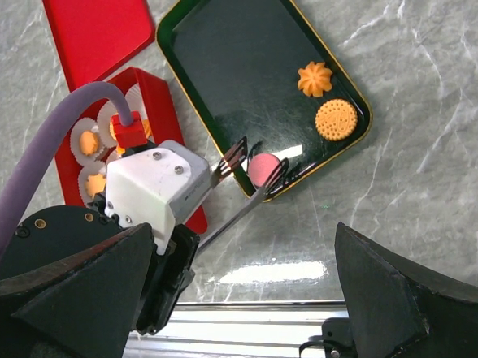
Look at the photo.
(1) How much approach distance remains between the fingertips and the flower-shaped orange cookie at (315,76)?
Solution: That'd be 26.9 cm.
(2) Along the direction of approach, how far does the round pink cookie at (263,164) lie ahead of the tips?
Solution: Looks like 21.1 cm.
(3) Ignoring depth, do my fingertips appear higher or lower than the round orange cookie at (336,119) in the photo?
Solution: In the photo, the fingertips appear lower than the round orange cookie at (336,119).
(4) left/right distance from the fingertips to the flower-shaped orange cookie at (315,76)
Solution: Just about 7.9 cm to the right.
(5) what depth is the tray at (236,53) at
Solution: Looks like 43.6 cm.
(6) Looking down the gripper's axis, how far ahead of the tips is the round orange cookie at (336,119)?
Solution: 22.2 cm more.
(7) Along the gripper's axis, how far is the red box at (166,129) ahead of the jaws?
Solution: 27.1 cm forward.
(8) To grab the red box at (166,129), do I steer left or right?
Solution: The answer is left.
